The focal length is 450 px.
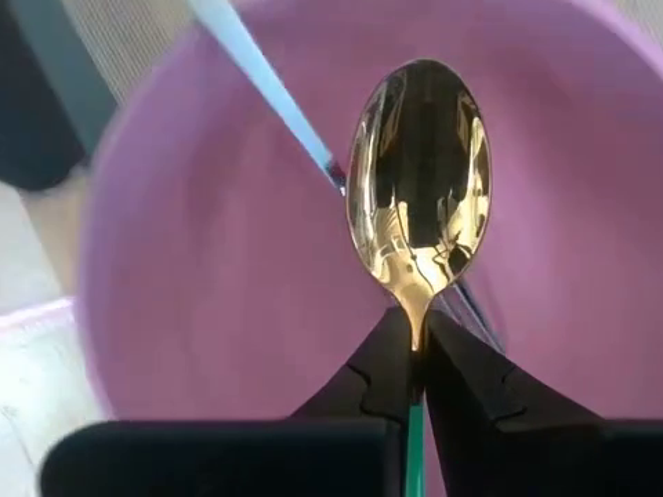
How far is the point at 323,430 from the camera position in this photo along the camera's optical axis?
0.04 metres

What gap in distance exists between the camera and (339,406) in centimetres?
6.1

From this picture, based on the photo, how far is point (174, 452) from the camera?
0.04 m

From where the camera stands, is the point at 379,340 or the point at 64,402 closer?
the point at 379,340

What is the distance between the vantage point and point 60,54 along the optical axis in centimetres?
18.3

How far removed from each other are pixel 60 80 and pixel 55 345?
105 mm

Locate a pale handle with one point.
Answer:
(256, 69)

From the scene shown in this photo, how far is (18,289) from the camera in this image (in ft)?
0.63

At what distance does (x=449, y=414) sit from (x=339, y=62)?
130 mm

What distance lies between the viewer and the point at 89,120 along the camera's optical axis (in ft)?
0.60

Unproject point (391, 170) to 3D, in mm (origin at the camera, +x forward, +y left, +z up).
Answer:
(102, -14, 18)

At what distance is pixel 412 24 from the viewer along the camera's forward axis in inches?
6.04

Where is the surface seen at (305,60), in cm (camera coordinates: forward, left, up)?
(16.2, 0.9, 6.8)

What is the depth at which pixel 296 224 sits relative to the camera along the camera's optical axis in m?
0.17

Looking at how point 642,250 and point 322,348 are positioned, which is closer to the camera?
point 642,250

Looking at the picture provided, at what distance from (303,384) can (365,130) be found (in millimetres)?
105

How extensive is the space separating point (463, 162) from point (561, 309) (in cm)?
7.5

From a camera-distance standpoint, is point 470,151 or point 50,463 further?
point 470,151

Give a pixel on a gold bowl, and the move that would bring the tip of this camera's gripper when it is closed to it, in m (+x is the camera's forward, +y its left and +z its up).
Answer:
(421, 180), offset (-0.005, 0.000, 0.035)
